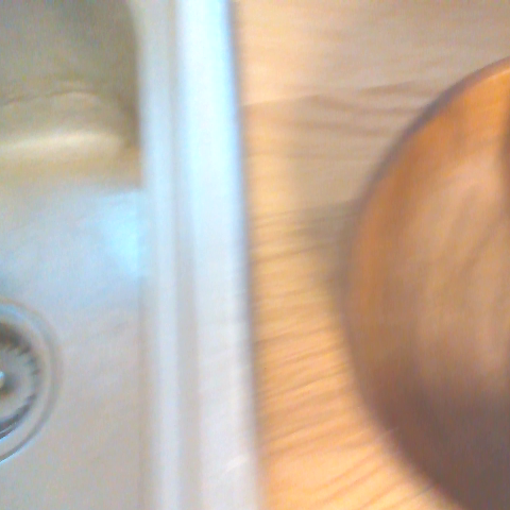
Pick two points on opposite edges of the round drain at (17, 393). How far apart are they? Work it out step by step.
True size ~ 9.9 cm
Endpoints: (17, 307), (17, 448)
Size in pixels = 448 - 307 = 141 px
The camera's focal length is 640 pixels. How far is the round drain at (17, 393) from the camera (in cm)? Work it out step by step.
Distance = focal length * true size / size in pixels = 640 * 9.9 / 141 = 44.9 cm
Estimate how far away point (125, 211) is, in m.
0.476
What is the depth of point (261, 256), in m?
0.285
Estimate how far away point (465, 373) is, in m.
0.270
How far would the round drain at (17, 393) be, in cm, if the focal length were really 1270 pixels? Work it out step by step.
Distance = focal length * true size / size in pixels = 1270 * 9.9 / 141 = 89.2 cm
